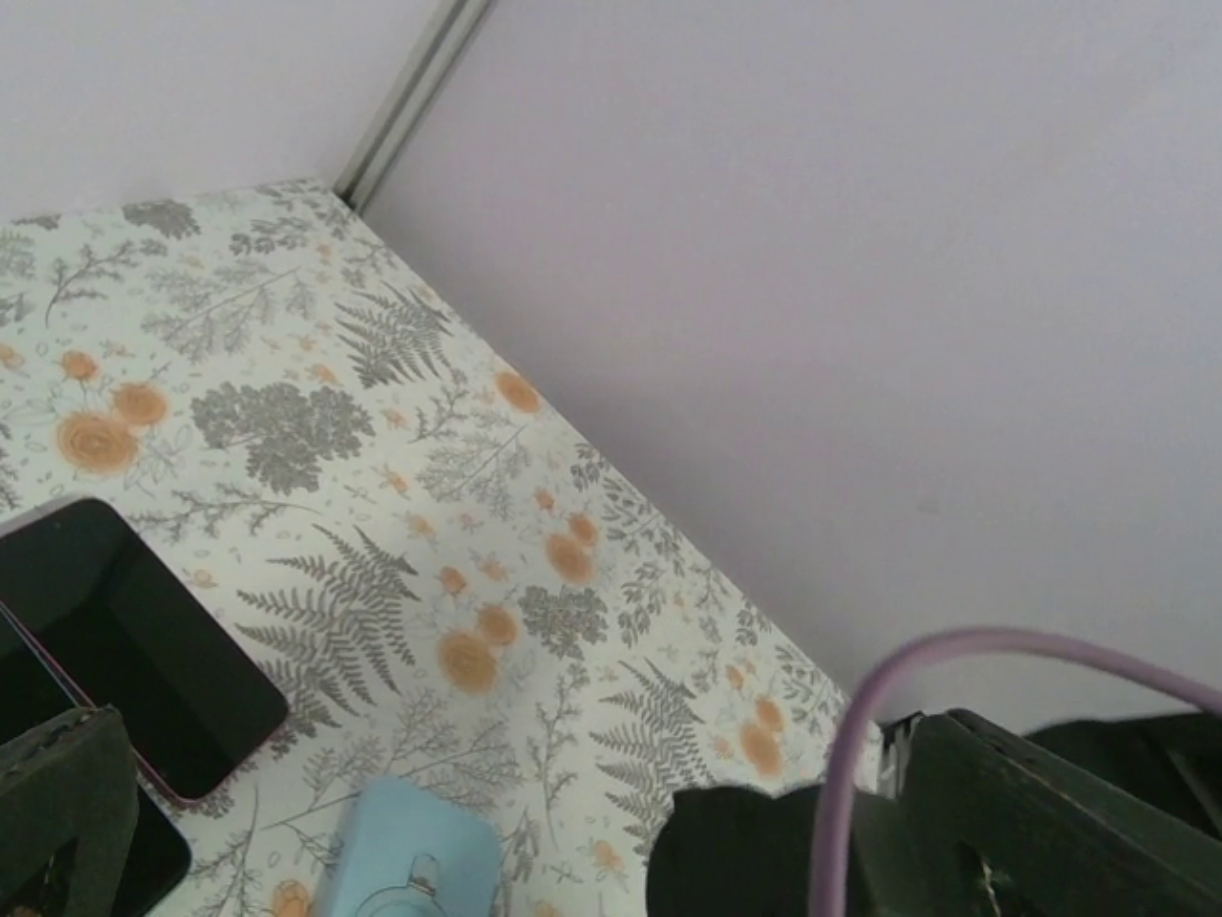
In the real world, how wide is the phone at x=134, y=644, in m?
Approx. 0.068 m
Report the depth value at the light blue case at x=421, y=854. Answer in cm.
Approx. 38.2 cm
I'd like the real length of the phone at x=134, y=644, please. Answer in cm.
Approx. 14.6 cm
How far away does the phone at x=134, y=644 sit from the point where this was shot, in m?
Approx. 0.369 m
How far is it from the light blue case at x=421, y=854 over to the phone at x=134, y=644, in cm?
Approx. 16.3 cm
